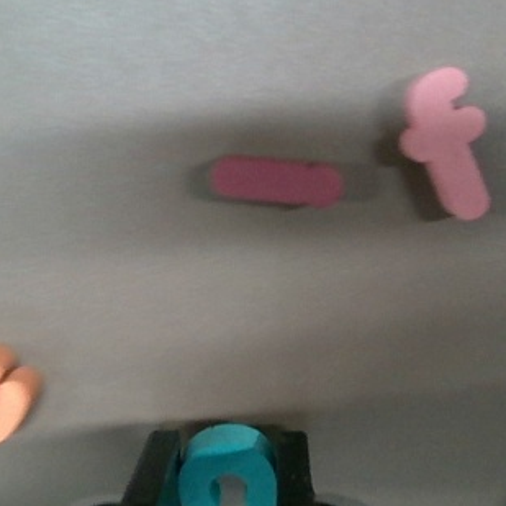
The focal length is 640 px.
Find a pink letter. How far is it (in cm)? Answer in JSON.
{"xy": [451, 141], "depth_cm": 13.6}
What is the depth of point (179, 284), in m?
0.151
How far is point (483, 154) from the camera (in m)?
0.143
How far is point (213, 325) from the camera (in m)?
0.154
